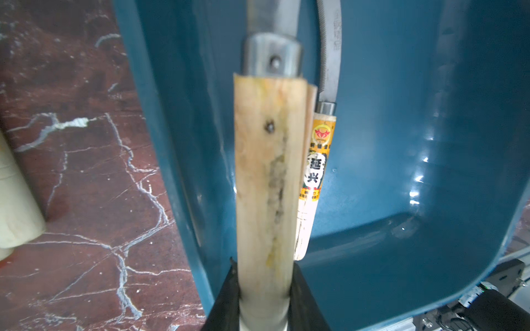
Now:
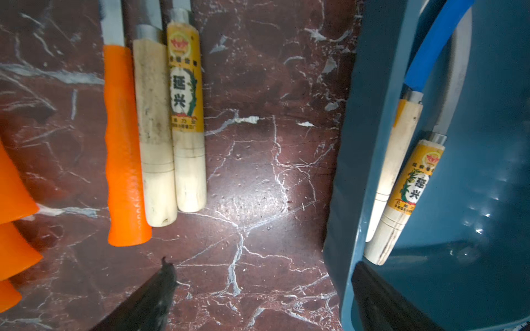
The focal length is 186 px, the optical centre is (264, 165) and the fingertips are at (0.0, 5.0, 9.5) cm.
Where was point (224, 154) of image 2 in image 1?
[58, 170]
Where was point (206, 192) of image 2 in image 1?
[41, 217]
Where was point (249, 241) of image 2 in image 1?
[131, 260]
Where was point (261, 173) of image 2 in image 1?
[116, 183]
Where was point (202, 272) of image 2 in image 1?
[85, 302]
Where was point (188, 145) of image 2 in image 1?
out of view
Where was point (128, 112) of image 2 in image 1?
out of view
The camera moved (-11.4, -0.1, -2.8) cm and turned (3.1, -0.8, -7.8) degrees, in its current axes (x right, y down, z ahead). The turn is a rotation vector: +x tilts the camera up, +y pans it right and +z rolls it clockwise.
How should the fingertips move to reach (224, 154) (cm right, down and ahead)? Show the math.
In image 1: (58, 170)
Lens distortion: small
With the camera's turn undone = (58, 170) rotated by (-3.1, 0.8, 7.8) degrees = (64, 152)
Parallax in x = 64 - 224 = -160 px
Pixels from centre = 64 - 264 = -200 px
Depth = (focal length × move right - pixels from centre × move ahead) / parallax = (186 × (-11.4) - (-200) × (-2.8)) / (-160) = (-2120.4 - 560) / (-160) = -2680.4 / (-160) = 16.8 cm
Right of the camera = (x - centre x) × depth / focal length = (224 - 264) × 16.8 / 186 = -3.6 cm
Down from the camera = (y - centre y) × depth / focal length = (154 - 165) × 16.8 / 186 = -1.0 cm
From the fingertips = (right, down, depth) - fingertips = (-3.6, -1.0, 16.8) - (0.0, 5.0, 9.5) = (-3.6, -6.0, 7.3) cm
Would closing now pinch that exact spot? no
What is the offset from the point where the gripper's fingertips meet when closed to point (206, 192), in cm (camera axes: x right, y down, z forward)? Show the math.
In image 1: (41, 217)
Lens distortion: small
With the camera's turn undone = (41, 217) rotated by (-3.1, 0.8, 7.8) degrees = (39, 196)
Parallax in x = 39 - 206 = -167 px
Pixels from centre = 39 - 264 = -225 px
Depth = (focal length × move right - pixels from centre × move ahead) / parallax = (186 × (-11.4) - (-225) × (-2.8)) / (-167) = (-2120.4 - 630) / (-167) = -2750.4 / (-167) = 16.5 cm
Right of the camera = (x - centre x) × depth / focal length = (206 - 264) × 16.5 / 186 = -5.1 cm
Down from the camera = (y - centre y) × depth / focal length = (192 - 165) × 16.5 / 186 = 2.4 cm
From the fingertips = (right, down, depth) - fingertips = (-5.1, 2.4, 16.5) - (0.0, 5.0, 9.5) = (-5.1, -2.6, 7.0) cm
Would closing now pinch that exact spot? no
